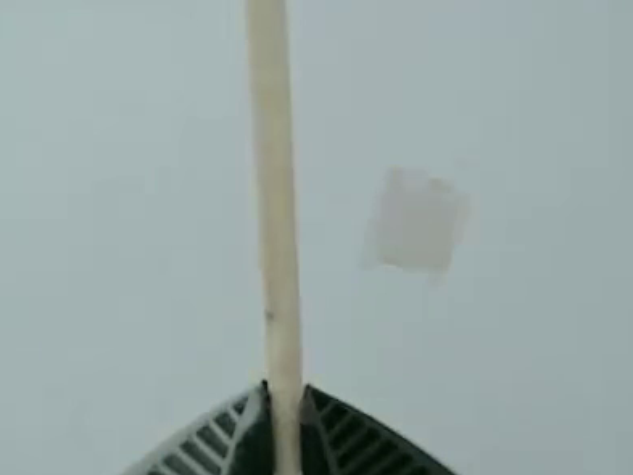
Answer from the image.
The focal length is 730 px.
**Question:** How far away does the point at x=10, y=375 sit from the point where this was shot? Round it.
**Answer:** 0.40 meters

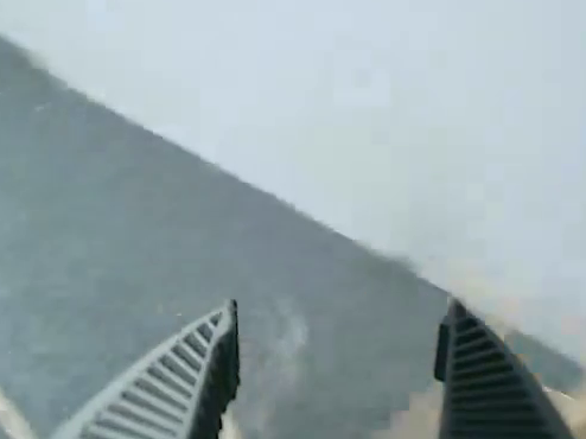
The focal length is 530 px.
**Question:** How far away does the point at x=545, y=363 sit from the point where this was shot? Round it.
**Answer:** 0.58 meters

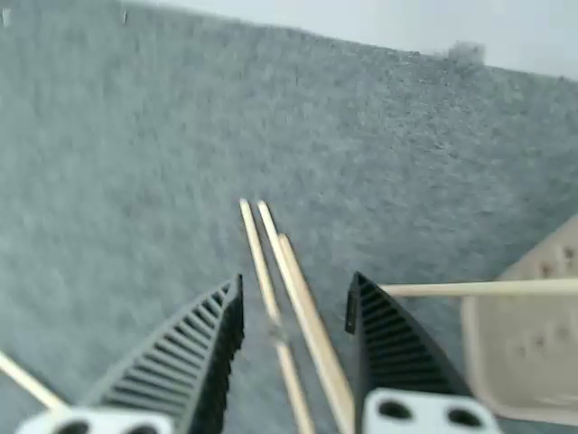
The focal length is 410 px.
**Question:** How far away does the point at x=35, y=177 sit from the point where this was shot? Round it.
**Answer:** 0.27 meters

